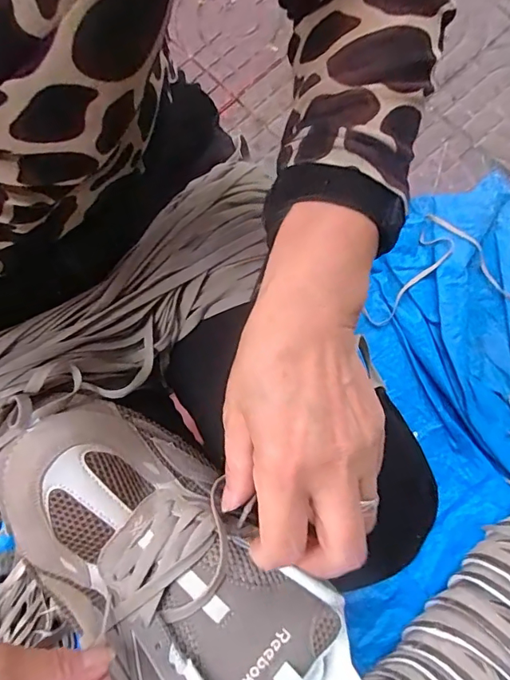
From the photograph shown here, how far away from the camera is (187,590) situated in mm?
243

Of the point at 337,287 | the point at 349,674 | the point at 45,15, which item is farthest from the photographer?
the point at 349,674

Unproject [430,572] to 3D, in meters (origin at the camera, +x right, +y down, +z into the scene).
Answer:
(0.261, 0.350, 0.693)

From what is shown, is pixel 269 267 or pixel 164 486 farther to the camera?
pixel 164 486

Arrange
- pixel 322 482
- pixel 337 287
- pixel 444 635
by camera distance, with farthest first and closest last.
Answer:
pixel 444 635 > pixel 337 287 > pixel 322 482

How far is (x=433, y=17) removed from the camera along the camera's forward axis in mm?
250

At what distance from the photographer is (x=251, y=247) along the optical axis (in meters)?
0.336

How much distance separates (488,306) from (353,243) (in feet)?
2.321

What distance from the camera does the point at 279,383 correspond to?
214 millimetres

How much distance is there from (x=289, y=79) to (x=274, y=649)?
3.223 feet

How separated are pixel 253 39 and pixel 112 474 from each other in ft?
3.236

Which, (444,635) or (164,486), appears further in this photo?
(444,635)

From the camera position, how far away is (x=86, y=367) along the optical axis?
31.7 centimetres

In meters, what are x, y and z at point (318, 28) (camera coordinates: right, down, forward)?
(0.030, -0.155, 0.260)

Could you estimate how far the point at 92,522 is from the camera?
25.3 cm

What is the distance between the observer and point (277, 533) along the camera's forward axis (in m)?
0.204

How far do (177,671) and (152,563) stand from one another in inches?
2.17

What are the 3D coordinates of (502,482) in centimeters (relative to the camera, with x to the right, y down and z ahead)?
(37.6, 22.2, 73.5)

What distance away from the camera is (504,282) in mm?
858

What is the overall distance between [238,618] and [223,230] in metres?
0.246

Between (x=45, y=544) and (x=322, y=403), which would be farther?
(x=45, y=544)

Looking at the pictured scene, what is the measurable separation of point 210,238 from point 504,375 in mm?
661

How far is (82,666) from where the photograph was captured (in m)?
0.210
